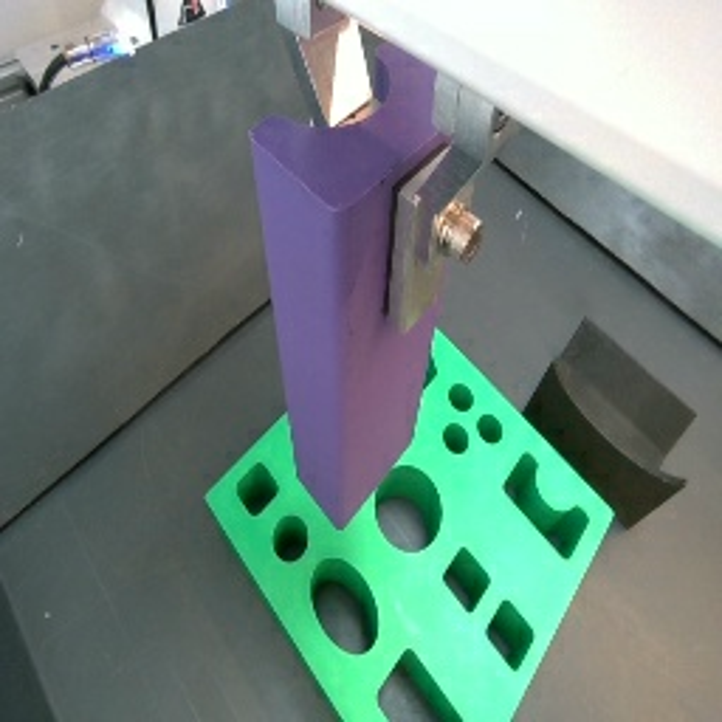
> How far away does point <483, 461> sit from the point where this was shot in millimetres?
Relative to the camera, point <483, 461> sits at a depth of 360 millimetres.
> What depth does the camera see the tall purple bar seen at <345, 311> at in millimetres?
Looking through the camera, the tall purple bar seen at <345, 311> is about 134 millimetres away.
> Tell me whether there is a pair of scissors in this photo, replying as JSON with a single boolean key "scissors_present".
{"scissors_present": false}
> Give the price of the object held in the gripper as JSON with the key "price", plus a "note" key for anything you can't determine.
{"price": null, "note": "The price can't be told from the photo."}
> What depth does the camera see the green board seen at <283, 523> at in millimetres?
The distance between the lens and the green board seen at <283, 523> is 333 millimetres.
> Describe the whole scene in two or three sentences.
A metal gripper holds a tall purple block with a curved notch along one side above a bright green board full of holes in various shapes, including round, oval and square ones. A dark block with a curved face lies on the grey surface beside the board. Grey panels stand around the work area, and some equipment with a cable is visible in the top left corner.
